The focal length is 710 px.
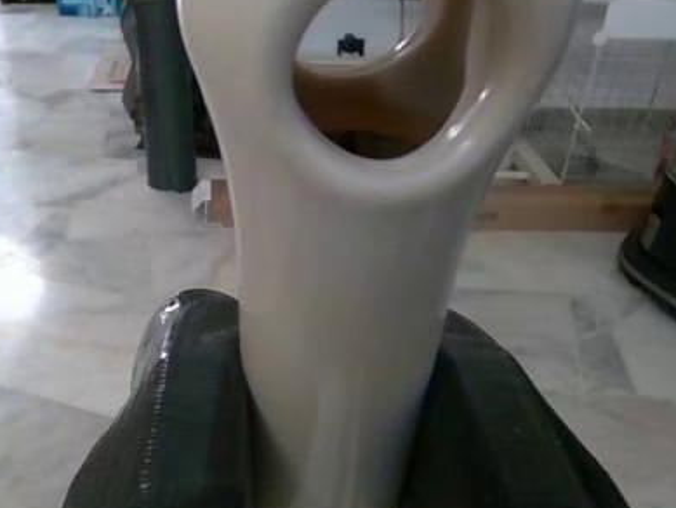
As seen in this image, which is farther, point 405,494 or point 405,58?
point 405,494

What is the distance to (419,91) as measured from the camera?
2.58 inches

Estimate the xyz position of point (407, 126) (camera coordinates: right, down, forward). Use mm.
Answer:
(6, -12, 66)

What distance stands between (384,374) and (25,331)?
1.285 m

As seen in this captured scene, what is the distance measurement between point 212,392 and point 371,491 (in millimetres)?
25

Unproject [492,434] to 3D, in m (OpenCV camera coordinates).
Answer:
(0.015, 0.018, 0.070)

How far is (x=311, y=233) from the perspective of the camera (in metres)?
0.060

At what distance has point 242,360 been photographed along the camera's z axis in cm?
7.4

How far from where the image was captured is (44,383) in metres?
1.106

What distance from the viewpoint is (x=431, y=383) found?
8.1 cm

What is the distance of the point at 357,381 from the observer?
0.069m

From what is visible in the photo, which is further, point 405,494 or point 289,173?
point 405,494

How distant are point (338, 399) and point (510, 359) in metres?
0.022

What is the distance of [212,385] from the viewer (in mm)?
68

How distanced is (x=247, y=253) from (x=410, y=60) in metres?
0.023

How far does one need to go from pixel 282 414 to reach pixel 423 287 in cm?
2.1

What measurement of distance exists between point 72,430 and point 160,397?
1.061 meters

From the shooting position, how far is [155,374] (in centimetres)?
6.9

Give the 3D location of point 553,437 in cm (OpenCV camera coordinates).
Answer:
(2.1, 1.8, 7.1)

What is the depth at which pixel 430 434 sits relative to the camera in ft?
0.261
